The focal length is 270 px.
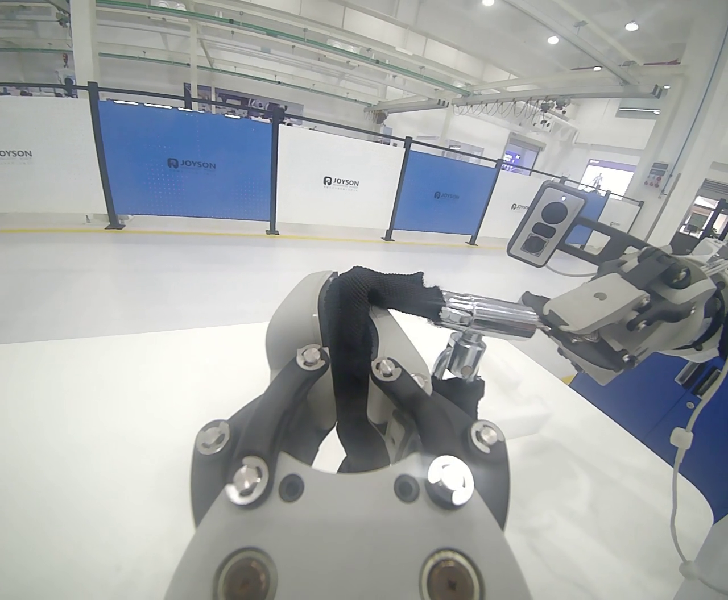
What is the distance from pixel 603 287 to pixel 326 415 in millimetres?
153

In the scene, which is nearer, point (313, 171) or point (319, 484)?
point (319, 484)

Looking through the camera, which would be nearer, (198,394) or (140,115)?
(198,394)

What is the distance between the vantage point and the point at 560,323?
13.0cm

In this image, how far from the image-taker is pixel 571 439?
39.6cm

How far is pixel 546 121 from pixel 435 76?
243.8cm

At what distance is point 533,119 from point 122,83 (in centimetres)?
718.1

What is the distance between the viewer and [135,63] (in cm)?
354.2

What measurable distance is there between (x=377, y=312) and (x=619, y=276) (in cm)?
13.5

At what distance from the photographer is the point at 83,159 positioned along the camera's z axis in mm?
2203

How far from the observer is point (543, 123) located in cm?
522.0

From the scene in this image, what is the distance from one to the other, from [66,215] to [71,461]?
11.227 ft

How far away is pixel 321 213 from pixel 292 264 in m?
0.997

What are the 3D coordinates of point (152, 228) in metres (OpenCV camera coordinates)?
(-2.052, -0.743, 2.709)

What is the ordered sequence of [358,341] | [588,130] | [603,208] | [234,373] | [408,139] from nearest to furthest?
[358,341] < [234,373] < [408,139] < [603,208] < [588,130]

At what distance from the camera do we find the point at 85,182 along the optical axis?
2.301m

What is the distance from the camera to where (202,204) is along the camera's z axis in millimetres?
2755

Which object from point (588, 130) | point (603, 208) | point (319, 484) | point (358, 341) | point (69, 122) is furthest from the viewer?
point (588, 130)

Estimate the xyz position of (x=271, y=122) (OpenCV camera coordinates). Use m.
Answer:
(-0.772, -1.687, 2.521)

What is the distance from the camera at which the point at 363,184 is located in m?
3.098

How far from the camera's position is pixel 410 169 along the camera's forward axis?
10.176ft

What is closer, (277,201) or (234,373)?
(234,373)

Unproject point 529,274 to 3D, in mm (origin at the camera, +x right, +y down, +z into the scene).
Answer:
(2173, -326, 3298)
